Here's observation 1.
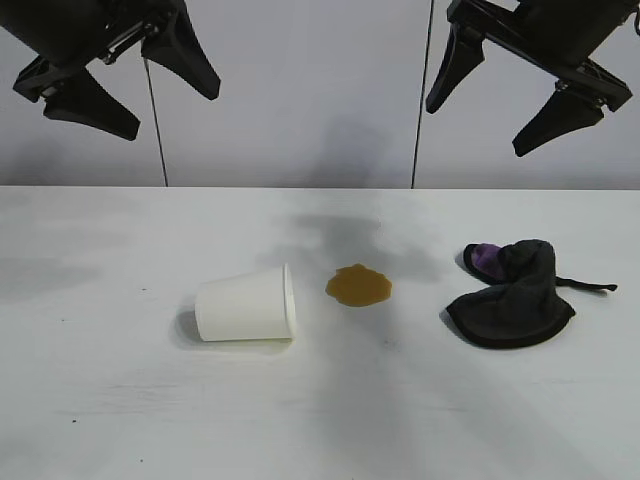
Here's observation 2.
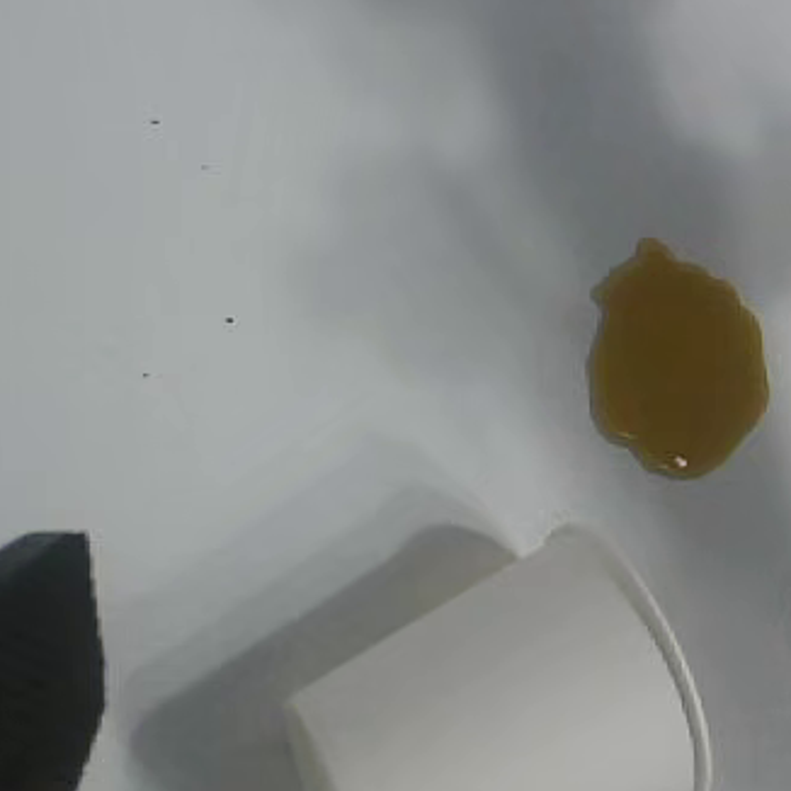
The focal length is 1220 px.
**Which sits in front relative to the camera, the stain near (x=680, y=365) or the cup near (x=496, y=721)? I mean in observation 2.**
the cup

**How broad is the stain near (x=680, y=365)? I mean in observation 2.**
66 millimeters

